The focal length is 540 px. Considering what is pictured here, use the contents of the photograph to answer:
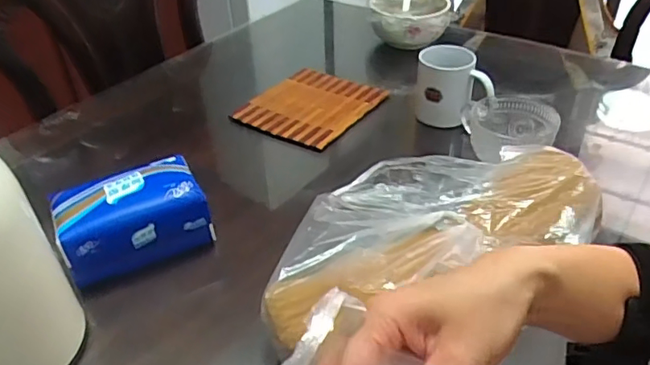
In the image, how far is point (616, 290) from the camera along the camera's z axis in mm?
308

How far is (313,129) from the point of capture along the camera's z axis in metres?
0.853

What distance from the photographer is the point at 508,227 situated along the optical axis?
0.541 metres

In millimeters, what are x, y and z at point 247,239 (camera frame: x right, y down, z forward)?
(-292, 213, 2048)

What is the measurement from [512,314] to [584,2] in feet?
3.652

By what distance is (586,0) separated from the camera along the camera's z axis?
3.873 feet

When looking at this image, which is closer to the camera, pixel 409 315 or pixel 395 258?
pixel 409 315

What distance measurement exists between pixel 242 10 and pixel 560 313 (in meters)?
1.717

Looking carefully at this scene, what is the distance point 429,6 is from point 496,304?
93.9 centimetres

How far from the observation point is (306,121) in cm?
86.5

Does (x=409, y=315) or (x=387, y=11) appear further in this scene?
(x=387, y=11)

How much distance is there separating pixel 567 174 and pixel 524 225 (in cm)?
8.0

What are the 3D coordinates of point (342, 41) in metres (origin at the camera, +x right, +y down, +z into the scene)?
(0.038, -0.311, 1.197)

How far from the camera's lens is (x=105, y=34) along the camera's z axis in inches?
46.54

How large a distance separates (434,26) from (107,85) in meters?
0.751

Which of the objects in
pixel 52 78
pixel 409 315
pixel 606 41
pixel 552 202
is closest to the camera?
pixel 409 315

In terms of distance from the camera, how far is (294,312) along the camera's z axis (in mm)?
463

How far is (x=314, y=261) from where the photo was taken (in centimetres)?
49.0

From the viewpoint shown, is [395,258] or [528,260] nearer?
[528,260]

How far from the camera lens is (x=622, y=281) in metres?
0.308

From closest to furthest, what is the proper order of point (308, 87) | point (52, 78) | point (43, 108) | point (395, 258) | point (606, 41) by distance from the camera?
point (395, 258) → point (308, 87) → point (43, 108) → point (606, 41) → point (52, 78)

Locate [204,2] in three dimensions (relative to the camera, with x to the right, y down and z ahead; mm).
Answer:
(-408, -610, 1844)

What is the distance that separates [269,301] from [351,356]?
0.202 meters
